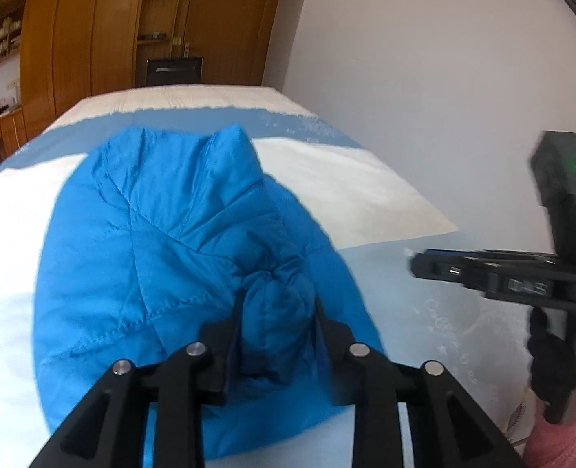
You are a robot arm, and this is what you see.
Prompt: Which one is closer to the lens, point (270, 55) or the white wall @ (441, 77), in this image? Answer in JSON.
Response: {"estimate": "white wall @ (441, 77)"}

Prompt: Tell me the distance from the camera to the blue padded jacket @ (148, 236). Give it in centimetres. Answer in JSON.
Response: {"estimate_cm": 12.0}

Prompt: Check whether the distance from the camera to point (487, 180) is below 110 cm. Answer in JSON.
Response: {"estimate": true}

